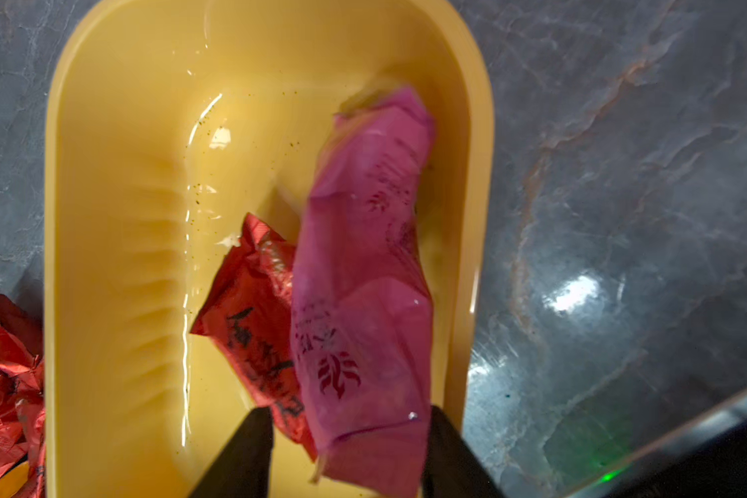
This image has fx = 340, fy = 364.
If you counted objects on each side of the photo's vertical midline, which side's count, left or right, would leave out the shallow mustard-yellow plastic storage box at (212, 65)?

right

If the shallow mustard-yellow plastic storage box at (212, 65) were dragged vertically to the bottom of the photo, would the bottom-right quarter contain it?

no

